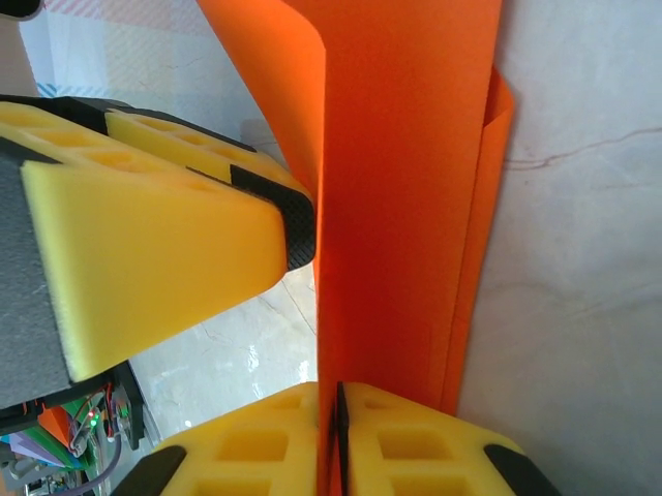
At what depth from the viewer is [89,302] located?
0.062m

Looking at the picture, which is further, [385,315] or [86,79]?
[86,79]

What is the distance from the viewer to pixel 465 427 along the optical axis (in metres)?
0.068

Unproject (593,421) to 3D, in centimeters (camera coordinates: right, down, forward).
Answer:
(3.8, 2.5, 5.8)

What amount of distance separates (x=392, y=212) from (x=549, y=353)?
0.114 ft

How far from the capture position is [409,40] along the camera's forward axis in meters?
0.068

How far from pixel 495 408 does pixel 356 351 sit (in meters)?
0.029

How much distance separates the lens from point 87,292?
2.43 inches

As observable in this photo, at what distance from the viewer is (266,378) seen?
0.143 m

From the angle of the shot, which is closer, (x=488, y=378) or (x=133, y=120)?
(x=488, y=378)

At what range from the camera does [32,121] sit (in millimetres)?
79

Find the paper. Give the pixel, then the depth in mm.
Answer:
(404, 207), 75 mm

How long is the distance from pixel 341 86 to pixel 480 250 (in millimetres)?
38

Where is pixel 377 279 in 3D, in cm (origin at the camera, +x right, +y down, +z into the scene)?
(1.0, 0.6, 8.1)

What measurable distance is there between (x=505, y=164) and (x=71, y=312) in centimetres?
7.1

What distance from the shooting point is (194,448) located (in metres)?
0.063

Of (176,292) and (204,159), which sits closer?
(176,292)

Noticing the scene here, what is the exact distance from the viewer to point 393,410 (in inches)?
2.93
